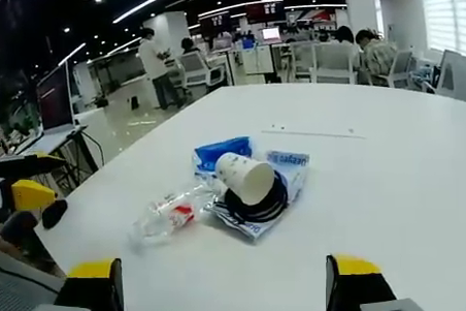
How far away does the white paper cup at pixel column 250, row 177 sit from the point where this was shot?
318 mm
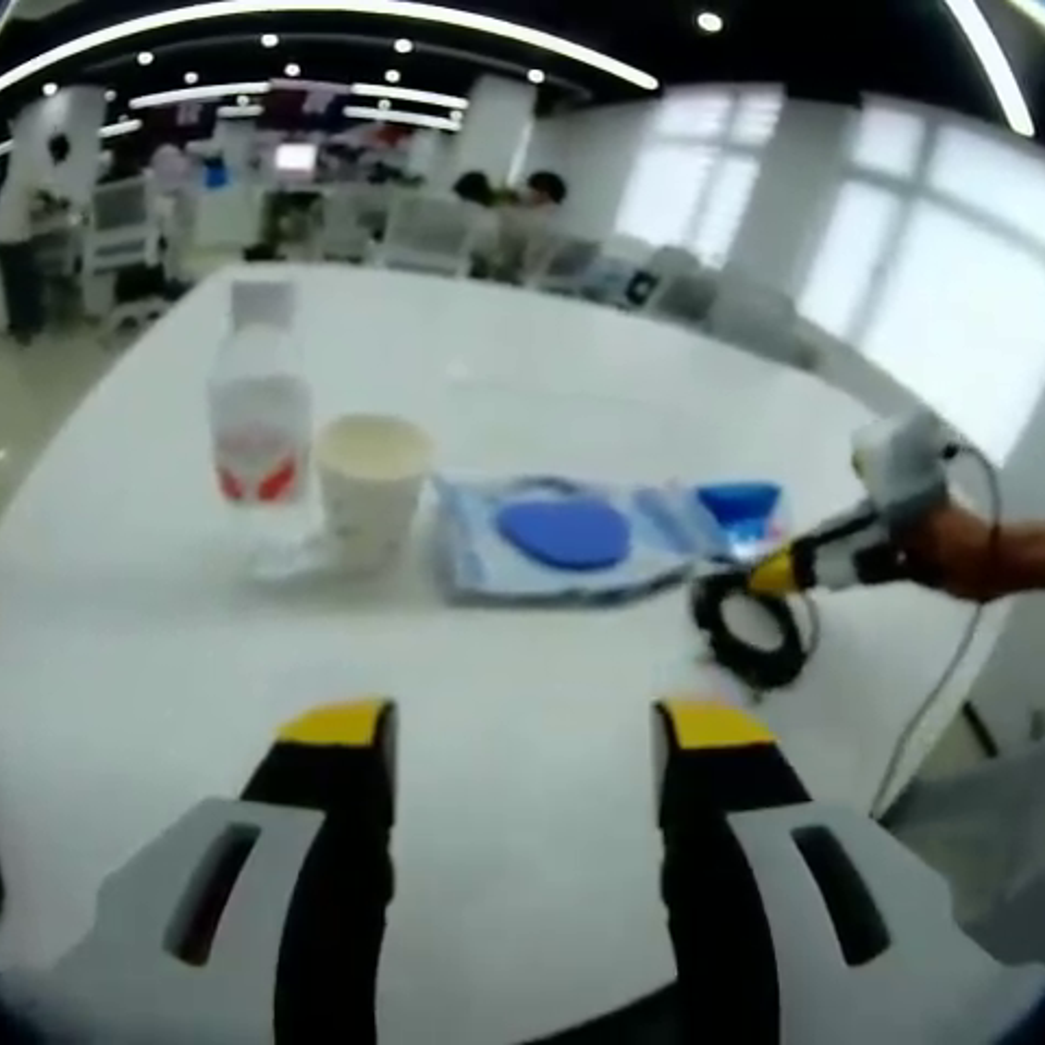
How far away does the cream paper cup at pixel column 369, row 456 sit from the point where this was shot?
246 mm
